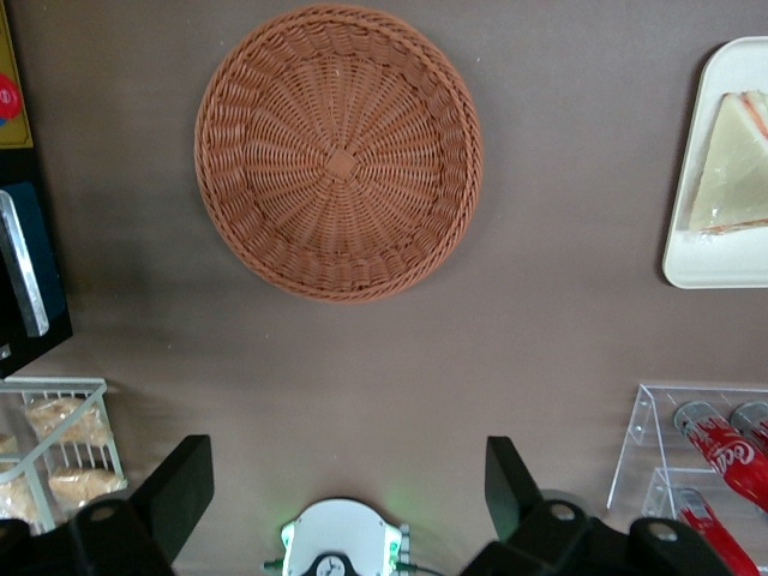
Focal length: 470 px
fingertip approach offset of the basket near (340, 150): 36.9cm
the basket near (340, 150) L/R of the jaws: left
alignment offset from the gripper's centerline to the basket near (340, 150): 3.7cm left / 14.9cm up
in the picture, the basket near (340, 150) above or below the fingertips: above
